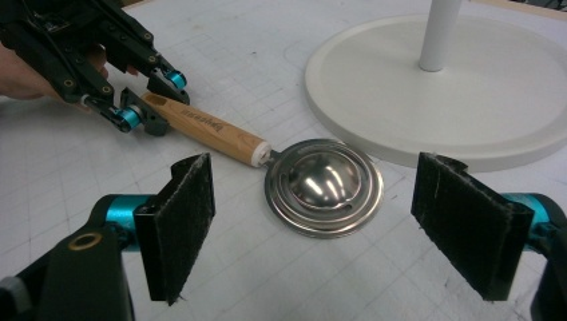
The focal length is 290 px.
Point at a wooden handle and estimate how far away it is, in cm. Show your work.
Pixel: (199, 125)
Opposite edges: (199, 140), (210, 115)
Size in pixels = √((210 − 199)² + (140 − 115)²) = 27 px
Real size ≈ 2.0 cm
Distance from the camera = focal length × real size ÷ size in pixels = 290 × 2.0 ÷ 27 = 21.5 cm
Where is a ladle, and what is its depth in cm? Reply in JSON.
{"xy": [324, 185], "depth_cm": 17.8}
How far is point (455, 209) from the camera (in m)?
0.082
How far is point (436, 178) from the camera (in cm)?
9.0
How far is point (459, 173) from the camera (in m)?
0.082
